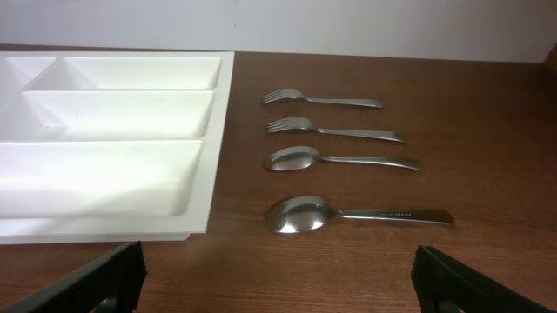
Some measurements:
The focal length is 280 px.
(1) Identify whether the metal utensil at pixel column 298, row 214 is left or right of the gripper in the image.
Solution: right
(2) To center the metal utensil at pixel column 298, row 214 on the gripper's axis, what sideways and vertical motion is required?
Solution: right 2.1 centimeters and down 9.5 centimeters
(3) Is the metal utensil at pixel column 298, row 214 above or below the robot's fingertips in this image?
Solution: above
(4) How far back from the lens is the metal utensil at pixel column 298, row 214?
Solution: approx. 27.5 centimeters
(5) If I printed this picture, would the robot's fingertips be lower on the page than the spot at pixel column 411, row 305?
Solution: no
